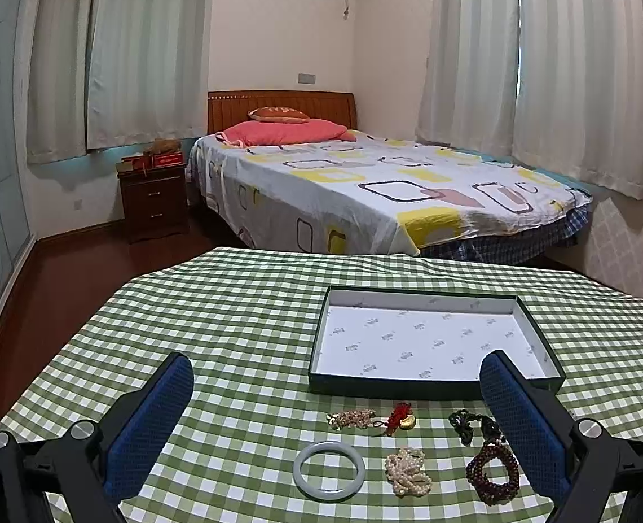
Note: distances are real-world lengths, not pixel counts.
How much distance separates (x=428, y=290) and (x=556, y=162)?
1555mm

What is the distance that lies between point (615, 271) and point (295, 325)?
1.89 metres

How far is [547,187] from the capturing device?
1448 mm

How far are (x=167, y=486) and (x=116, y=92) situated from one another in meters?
2.46

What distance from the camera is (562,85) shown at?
54.02 inches

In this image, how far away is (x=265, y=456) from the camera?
31.7 cm

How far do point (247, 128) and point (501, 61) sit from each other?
173.0cm

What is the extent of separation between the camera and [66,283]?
1.60m

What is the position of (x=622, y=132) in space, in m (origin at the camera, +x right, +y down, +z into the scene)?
(1.504, -0.650, 1.159)

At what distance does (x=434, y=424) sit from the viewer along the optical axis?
1.150ft

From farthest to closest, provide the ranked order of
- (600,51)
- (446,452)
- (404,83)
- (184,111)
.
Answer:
(404,83) > (184,111) > (600,51) > (446,452)

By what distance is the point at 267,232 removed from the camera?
141.8 cm

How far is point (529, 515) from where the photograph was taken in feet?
0.73

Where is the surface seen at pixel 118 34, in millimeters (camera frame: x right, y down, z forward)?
(-1412, -1530, 1694)

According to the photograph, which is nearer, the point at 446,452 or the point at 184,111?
the point at 446,452

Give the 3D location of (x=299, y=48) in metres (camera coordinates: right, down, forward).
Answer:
(-0.212, -1.832, 2.597)

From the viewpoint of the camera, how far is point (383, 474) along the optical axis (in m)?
0.30

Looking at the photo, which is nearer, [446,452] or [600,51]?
[446,452]

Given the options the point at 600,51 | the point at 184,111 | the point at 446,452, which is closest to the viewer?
the point at 446,452

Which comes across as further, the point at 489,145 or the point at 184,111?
the point at 184,111

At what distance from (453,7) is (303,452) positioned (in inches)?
102.08

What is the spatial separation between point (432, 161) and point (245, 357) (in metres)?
1.58

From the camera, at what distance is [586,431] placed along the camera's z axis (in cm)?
5.8
